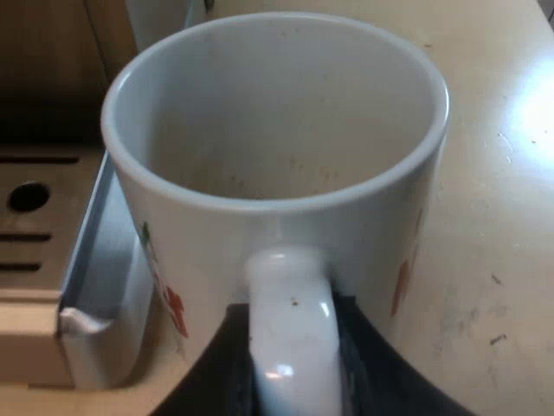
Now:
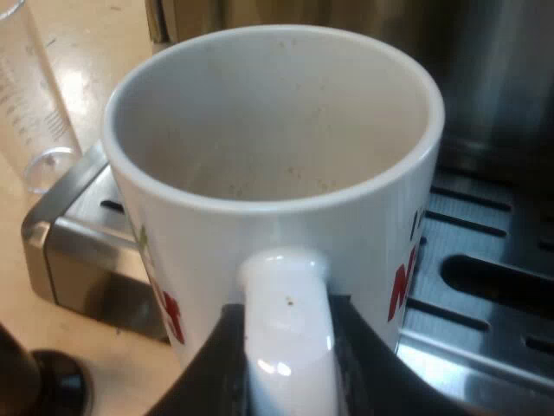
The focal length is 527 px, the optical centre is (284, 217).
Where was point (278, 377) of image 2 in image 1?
moved
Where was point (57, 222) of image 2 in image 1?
out of view
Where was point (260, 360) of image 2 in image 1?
moved
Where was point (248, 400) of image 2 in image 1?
on the gripper
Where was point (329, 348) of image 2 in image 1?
moved
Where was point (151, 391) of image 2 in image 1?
out of view
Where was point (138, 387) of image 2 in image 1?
out of view
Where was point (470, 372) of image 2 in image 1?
out of view
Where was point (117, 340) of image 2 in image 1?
out of view
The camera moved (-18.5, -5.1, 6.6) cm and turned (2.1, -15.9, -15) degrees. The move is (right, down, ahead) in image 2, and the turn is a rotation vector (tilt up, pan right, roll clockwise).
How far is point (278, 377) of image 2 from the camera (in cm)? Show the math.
Match in image 1: it moved, so can't triangulate
Depth by eye: about 8.6 cm
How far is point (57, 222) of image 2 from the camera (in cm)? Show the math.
Match in image 1: out of view, so can't triangulate
Depth by eye: about 24.6 cm
